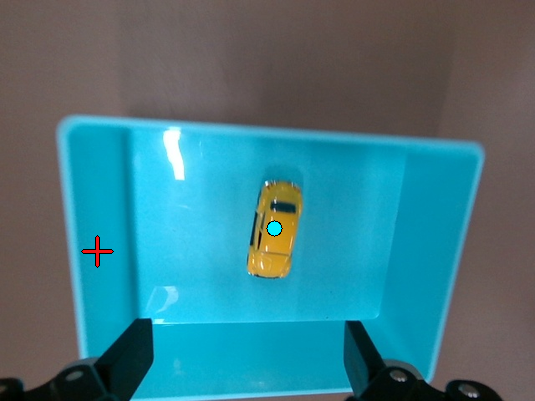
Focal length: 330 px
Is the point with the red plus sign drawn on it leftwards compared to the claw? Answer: yes
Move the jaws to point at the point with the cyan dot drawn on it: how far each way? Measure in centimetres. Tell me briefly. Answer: Approximately 1.4 cm to the right and 3.1 cm up.
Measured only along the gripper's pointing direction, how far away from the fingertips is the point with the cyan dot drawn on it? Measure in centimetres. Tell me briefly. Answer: 11.7 cm.
